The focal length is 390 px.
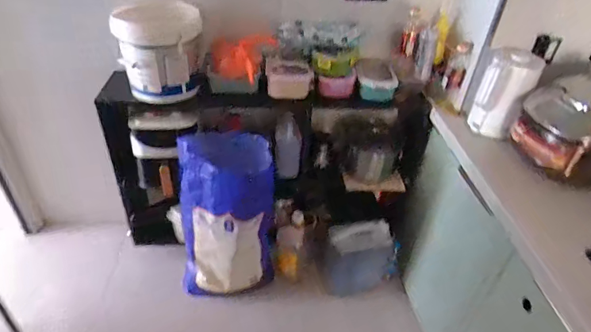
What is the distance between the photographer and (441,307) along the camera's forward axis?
1.262m

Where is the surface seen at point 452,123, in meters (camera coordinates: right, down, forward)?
(0.511, -0.138, 1.275)

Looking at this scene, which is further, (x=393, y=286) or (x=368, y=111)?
(x=393, y=286)

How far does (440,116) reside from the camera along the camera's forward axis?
131.7 centimetres

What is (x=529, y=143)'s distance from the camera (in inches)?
40.79

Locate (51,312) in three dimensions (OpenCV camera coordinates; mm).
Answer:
(-1012, 609, 1621)

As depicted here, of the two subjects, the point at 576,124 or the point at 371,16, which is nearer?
the point at 576,124

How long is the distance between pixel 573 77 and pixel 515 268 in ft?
2.207

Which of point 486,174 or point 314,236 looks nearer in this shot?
point 486,174

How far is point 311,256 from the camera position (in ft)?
5.176

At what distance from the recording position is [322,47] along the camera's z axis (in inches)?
51.63

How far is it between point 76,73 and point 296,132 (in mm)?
1074

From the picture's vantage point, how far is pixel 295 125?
1.459m

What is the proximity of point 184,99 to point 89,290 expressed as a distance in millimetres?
1006

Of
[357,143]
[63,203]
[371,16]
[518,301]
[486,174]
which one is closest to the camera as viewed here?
[518,301]

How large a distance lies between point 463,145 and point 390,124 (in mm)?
439

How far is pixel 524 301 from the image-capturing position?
0.905m

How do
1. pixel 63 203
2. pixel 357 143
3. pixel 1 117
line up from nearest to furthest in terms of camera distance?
1. pixel 357 143
2. pixel 1 117
3. pixel 63 203

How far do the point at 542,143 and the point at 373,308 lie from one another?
0.878 metres

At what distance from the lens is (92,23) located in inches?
67.11

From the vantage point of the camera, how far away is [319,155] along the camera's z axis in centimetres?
155.4

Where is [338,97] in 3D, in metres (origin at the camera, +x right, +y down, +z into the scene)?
(0.154, -0.243, 1.384)

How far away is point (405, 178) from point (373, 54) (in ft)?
1.654
